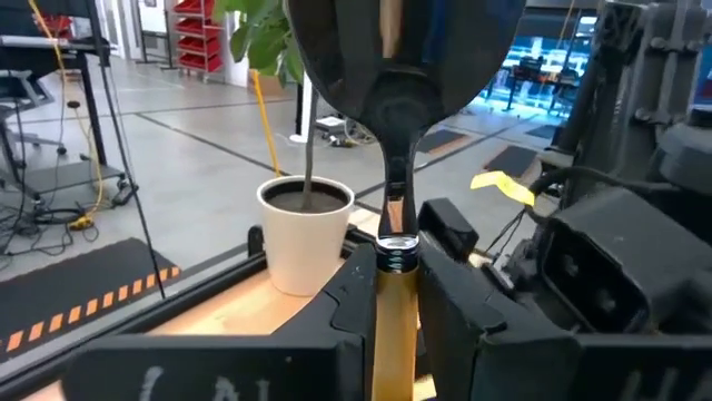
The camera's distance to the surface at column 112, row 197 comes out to 2.5 m.
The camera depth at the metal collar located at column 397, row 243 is 0.1 m.
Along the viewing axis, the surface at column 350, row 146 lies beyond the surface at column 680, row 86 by 4.0 m.
